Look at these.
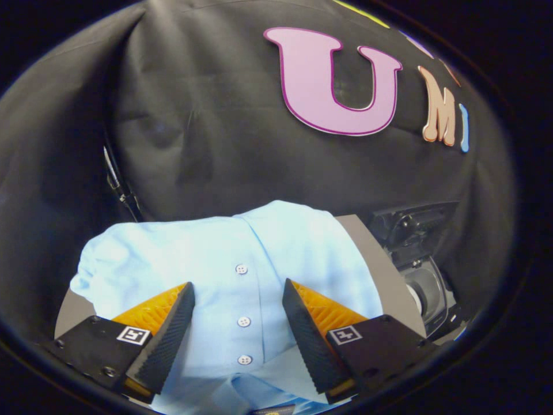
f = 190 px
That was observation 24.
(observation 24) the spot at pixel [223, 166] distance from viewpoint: 37.1 centimetres
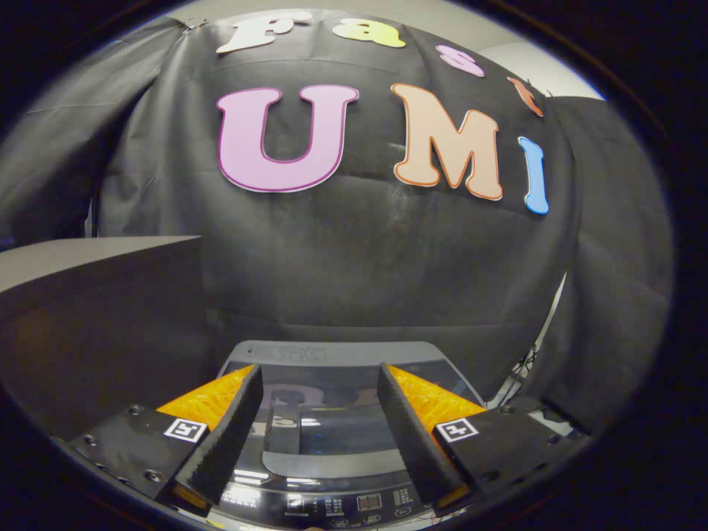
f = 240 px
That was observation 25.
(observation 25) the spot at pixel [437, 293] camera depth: 55.3 centimetres
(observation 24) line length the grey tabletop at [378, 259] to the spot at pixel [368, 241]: 3.1 centimetres
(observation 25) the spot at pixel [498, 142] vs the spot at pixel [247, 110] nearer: the spot at pixel [247, 110]
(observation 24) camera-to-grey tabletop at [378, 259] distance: 18.3 centimetres
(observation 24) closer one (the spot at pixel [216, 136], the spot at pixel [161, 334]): the spot at pixel [161, 334]
